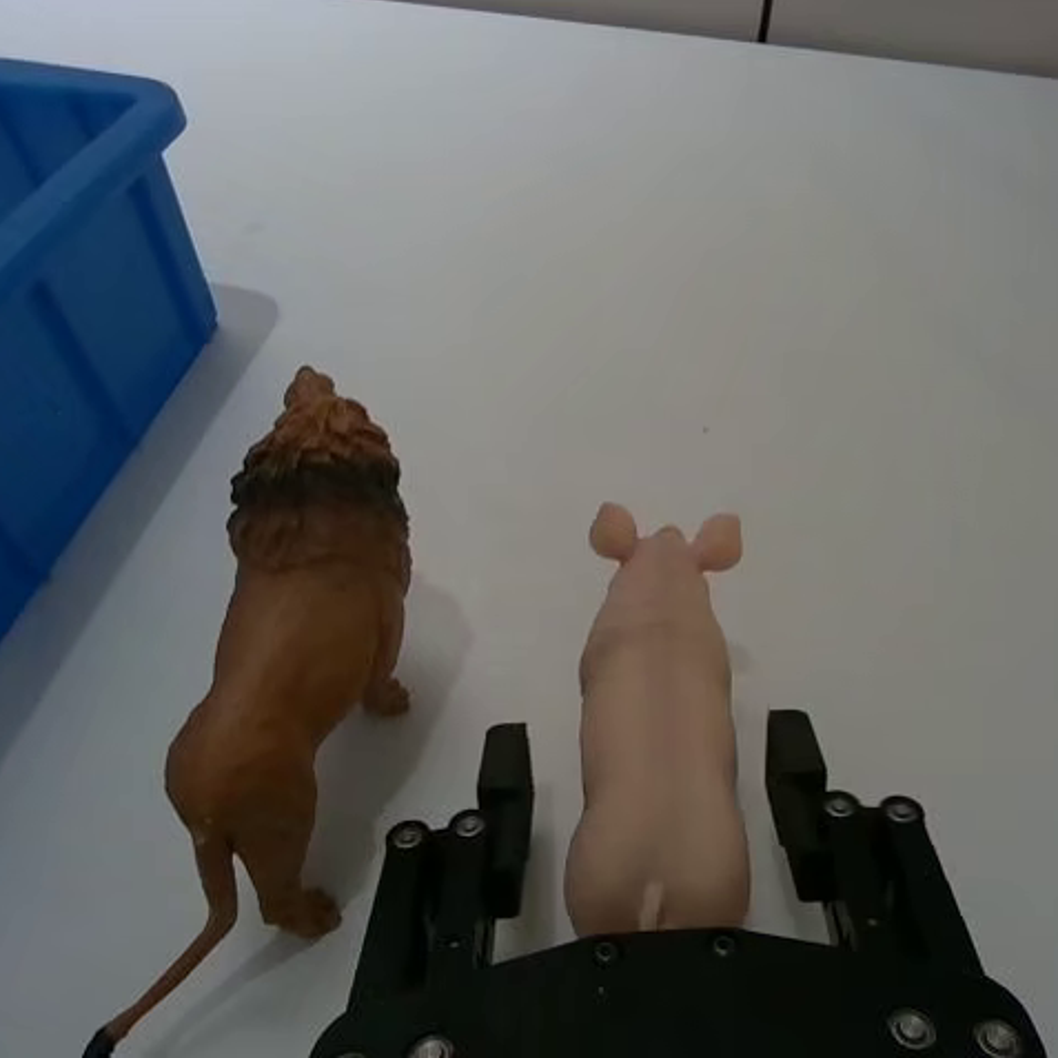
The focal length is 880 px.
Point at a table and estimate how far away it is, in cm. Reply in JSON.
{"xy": [983, 391], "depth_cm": 27.4}
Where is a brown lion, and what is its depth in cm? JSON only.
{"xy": [307, 637], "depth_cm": 15.0}
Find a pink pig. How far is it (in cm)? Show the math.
Pixel: (664, 659)
Opposite edges: (582, 719), (733, 719)
Apparent size = 733 - 582 = 151 px
Actual size: about 2.7 cm
Distance from the camera = focal length * actual size / apparent size = 880 * 2.7 / 151 = 15.7 cm
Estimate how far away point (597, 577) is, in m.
0.222
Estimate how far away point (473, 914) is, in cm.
12.7
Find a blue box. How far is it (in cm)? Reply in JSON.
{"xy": [76, 262], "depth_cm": 20.5}
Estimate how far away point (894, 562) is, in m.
0.229
